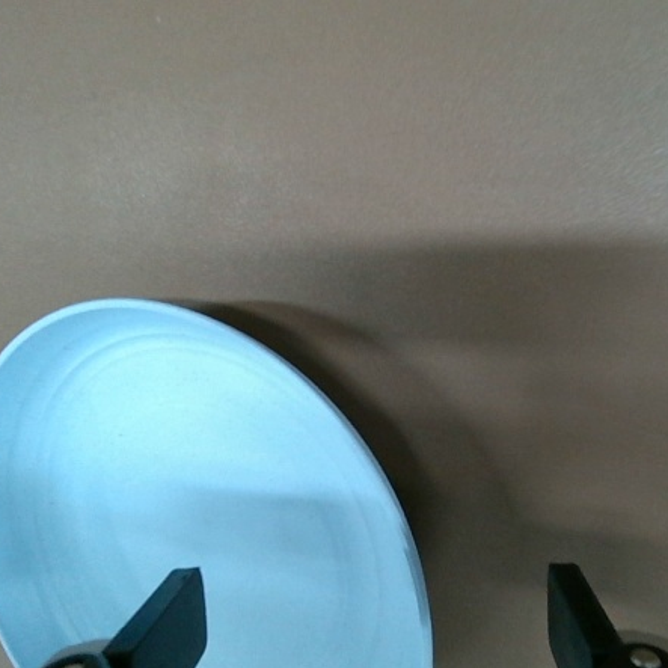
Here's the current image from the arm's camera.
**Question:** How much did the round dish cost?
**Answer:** The photo can't show what the dish cost.

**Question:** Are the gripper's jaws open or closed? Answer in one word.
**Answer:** Open

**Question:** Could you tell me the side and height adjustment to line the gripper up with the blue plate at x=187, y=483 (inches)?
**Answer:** Move the gripper 3.0in to the left and 0.3in up.

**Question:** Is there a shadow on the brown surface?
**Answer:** Yes, there is.

